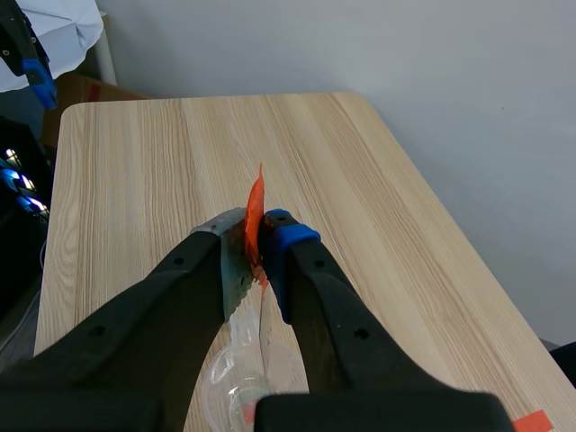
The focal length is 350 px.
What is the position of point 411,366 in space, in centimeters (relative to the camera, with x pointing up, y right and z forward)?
(-2.5, 2.0, 5.8)

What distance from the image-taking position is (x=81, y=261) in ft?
1.440

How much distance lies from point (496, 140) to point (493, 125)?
4.0 cm

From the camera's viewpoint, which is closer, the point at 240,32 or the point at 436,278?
the point at 436,278

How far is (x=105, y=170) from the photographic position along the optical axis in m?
0.536

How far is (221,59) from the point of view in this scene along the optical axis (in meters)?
0.807

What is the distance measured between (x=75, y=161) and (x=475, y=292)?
2.066 feet

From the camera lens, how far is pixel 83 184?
1.680 feet

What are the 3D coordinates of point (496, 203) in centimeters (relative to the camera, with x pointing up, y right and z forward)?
(2.6, 50.5, 87.0)

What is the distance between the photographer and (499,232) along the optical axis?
0.930m

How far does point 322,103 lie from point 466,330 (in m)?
0.505

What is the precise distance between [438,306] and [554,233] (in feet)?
2.003

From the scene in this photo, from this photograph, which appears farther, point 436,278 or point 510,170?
point 510,170

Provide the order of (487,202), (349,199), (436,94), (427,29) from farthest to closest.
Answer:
(487,202)
(436,94)
(427,29)
(349,199)

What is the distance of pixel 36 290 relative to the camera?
1.119 metres

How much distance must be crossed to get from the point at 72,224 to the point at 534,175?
902 mm

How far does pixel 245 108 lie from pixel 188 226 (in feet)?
0.982

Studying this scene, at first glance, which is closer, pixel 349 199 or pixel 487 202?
pixel 349 199

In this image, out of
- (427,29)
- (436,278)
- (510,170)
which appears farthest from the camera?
(510,170)

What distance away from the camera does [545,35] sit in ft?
1.981

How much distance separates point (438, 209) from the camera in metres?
0.594

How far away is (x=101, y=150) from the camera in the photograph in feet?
1.839

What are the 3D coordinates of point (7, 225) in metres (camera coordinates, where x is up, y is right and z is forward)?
(-0.033, -0.835, 1.014)
